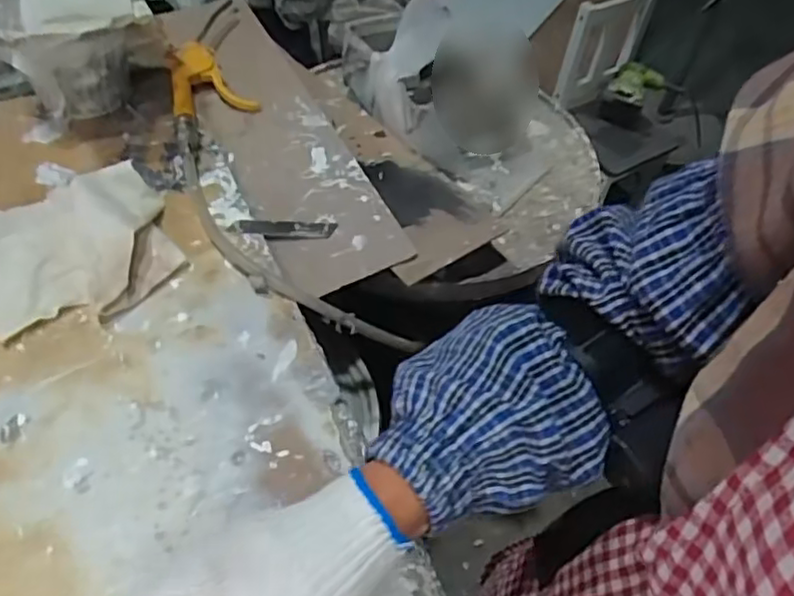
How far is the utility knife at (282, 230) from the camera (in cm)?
61.9
